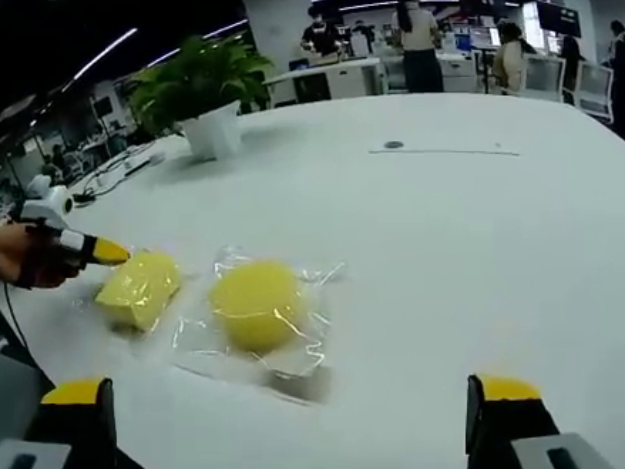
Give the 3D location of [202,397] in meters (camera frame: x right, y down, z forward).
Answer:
(-0.087, 0.131, 0.205)

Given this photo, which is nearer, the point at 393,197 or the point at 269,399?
the point at 269,399

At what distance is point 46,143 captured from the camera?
3.86 m

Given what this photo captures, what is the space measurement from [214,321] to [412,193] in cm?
30.7

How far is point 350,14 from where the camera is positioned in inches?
194.78

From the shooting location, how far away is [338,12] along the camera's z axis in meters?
4.90

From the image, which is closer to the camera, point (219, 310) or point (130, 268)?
point (219, 310)

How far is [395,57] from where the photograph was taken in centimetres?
280.5

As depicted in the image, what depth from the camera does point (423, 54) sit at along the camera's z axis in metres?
2.21

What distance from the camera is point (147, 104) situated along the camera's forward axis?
0.61 m

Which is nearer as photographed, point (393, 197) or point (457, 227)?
point (457, 227)

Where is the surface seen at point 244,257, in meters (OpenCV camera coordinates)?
(-0.083, 0.028, 0.360)

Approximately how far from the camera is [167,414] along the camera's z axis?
19.3 centimetres

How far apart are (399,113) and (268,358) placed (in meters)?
0.80

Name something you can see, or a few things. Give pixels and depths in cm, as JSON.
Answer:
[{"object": "large white table", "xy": [516, 270], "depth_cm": 24.7}, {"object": "round block", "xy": [258, 304], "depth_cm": 23.2}, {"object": "rectangular block", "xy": [140, 288], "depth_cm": 28.2}, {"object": "potted plant", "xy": [200, 91], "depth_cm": 62.0}]

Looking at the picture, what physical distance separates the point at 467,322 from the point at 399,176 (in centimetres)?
29.6

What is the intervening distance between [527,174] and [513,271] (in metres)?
0.25

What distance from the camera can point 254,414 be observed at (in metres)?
0.19
